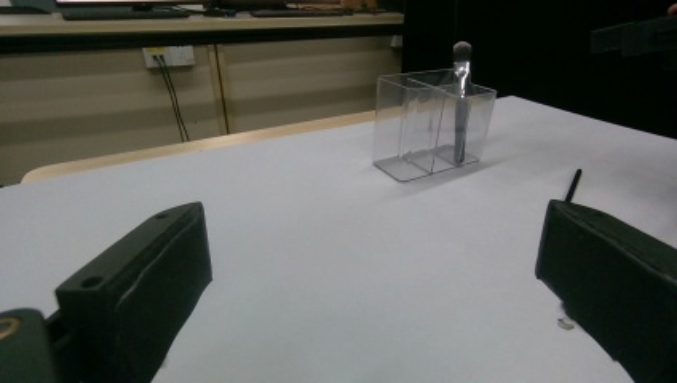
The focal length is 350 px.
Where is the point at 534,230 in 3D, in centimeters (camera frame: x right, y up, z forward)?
(17.1, -3.4, 30.2)

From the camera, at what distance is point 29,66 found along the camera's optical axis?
108.8 centimetres

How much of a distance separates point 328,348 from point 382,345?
32mm

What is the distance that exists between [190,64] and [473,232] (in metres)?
1.357

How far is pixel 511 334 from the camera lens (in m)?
0.210

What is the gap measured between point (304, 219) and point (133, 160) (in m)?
0.293

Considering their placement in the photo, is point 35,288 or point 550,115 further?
point 550,115

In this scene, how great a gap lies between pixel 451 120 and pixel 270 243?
223mm

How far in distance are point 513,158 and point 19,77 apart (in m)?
1.425

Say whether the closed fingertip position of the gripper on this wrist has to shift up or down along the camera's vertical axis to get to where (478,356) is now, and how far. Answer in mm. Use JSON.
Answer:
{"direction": "down", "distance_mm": 86}

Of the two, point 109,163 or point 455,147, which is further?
point 109,163

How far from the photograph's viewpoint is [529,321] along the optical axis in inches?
8.58

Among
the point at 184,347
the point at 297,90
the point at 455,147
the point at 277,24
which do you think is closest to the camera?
the point at 184,347

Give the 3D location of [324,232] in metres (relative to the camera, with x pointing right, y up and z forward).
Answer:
(-0.012, -0.034, 0.295)

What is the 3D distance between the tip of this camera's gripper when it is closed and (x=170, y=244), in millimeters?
62

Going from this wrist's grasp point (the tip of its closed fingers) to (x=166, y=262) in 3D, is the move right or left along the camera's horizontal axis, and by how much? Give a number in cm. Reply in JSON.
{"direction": "left", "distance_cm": 4.4}

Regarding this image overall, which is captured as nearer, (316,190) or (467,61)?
(316,190)

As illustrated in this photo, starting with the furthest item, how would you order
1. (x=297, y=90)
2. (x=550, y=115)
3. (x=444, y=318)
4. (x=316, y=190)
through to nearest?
(x=297, y=90) → (x=550, y=115) → (x=316, y=190) → (x=444, y=318)

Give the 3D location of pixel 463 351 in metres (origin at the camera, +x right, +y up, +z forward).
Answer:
(0.072, -0.092, 0.199)

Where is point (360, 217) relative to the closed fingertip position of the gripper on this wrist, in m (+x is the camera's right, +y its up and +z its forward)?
(0.009, -0.016, 0.199)

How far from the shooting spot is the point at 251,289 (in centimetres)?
23.6

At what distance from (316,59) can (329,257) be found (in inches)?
59.07

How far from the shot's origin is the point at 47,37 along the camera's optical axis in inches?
32.24

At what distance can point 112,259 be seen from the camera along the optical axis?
2.43 inches

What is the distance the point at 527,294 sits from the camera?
238 millimetres

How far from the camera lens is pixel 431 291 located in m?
0.239

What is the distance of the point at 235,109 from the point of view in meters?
1.523
